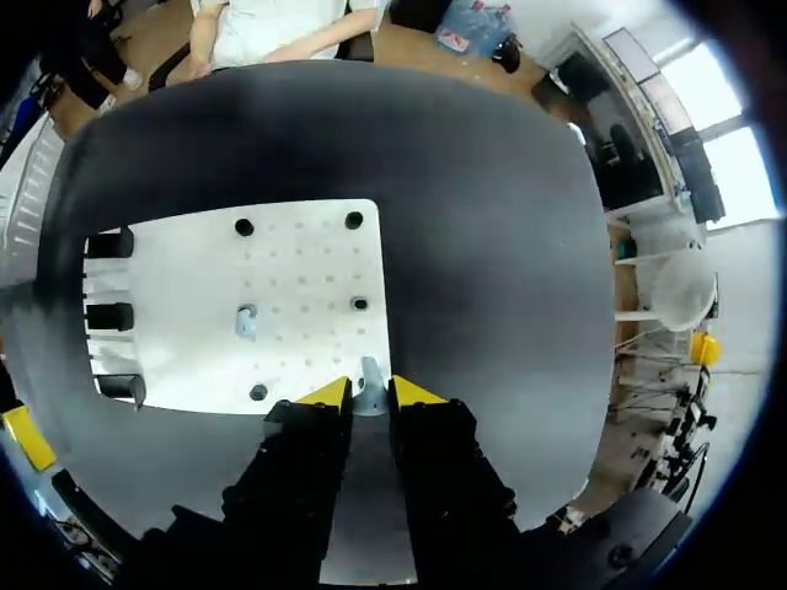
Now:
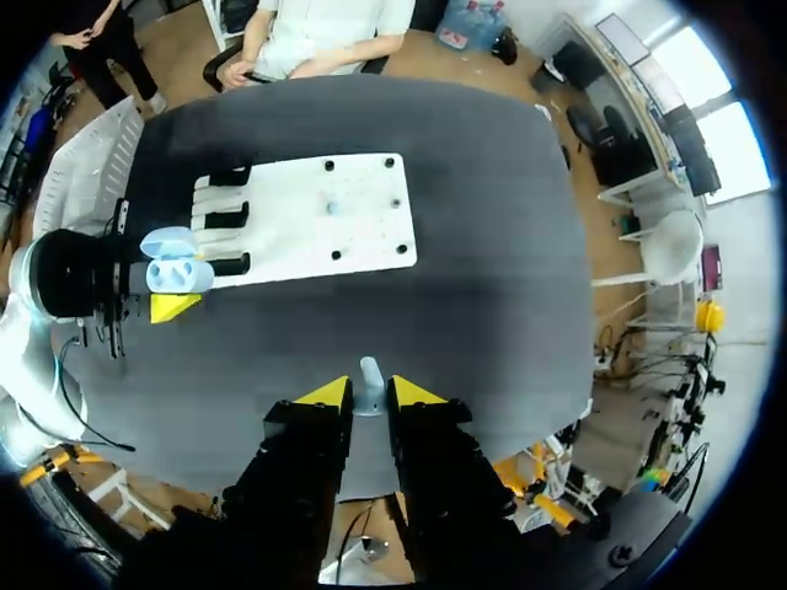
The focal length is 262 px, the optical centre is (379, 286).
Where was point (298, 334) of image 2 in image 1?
[225, 477]
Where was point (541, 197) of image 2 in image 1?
[577, 262]
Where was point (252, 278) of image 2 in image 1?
[154, 404]
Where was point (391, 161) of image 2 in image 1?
[357, 216]
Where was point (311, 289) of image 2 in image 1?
[231, 430]
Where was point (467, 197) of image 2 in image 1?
[484, 276]
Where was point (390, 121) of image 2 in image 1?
[364, 133]
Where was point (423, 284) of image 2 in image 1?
hidden
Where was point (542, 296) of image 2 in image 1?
[559, 402]
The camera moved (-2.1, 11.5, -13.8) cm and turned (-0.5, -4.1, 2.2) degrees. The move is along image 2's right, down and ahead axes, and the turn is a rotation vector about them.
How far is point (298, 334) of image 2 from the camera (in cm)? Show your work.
Same point in image 1: (225, 477)
Lens distortion: too large to triangulate
Estimated depth: about 30.2 cm
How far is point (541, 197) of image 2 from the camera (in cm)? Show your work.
Same point in image 1: (577, 262)
Lens distortion: too large to triangulate
Estimated depth: about 37.7 cm
